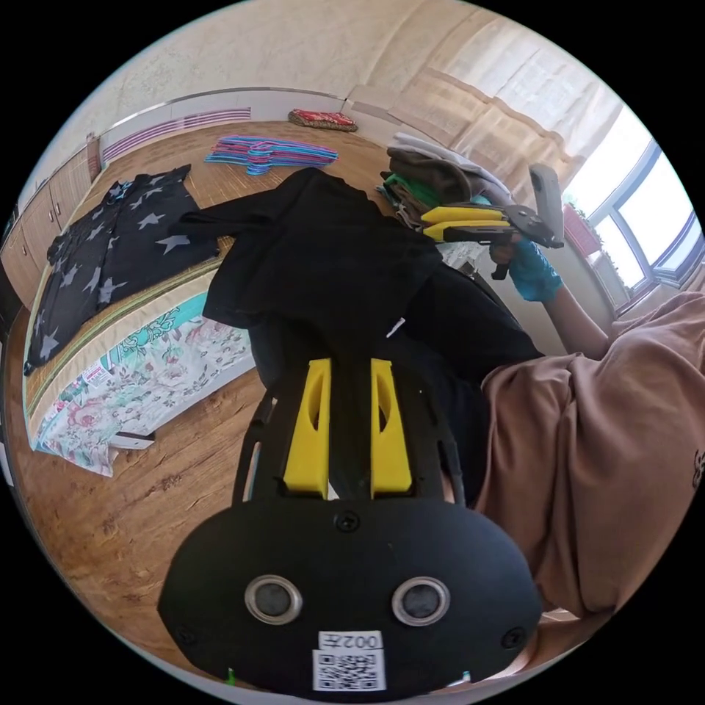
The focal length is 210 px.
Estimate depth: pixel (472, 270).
It's roughly 166.1 centimeters from the lens.
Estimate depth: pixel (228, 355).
It's roughly 48.1 centimeters from the lens.
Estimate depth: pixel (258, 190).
It's roughly 43.4 centimeters from the lens.
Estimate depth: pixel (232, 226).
It's roughly 31.1 centimeters from the lens.
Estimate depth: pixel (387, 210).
It's roughly 60.4 centimeters from the lens.
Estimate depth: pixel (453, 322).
It's roughly 32.9 centimeters from the lens.
